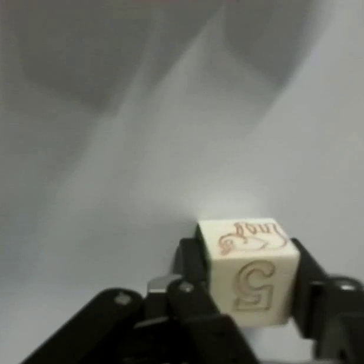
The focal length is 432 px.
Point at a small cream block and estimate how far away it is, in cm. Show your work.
Position in the image: (252, 289)
Opposite edges: (248, 218), (253, 327)
Apparent size = sqrt((253 - 248)^2 + (327 - 218)^2) = 109 px
True size ≈ 4.1 cm
Depth = focal length * true size / apparent size = 432 * 4.1 / 109 = 16.2 cm
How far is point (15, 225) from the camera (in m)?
0.15
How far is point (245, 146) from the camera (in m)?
0.16
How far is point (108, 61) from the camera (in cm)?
13.8
